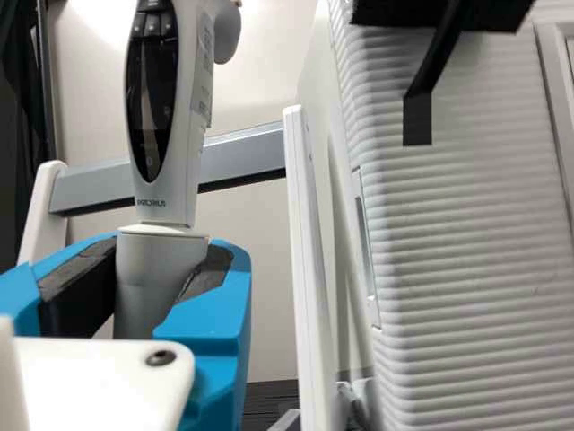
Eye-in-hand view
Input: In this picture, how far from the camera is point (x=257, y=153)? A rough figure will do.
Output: 36 centimetres
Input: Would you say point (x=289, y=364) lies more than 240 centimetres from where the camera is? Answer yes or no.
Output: no
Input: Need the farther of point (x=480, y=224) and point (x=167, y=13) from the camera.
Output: point (x=480, y=224)
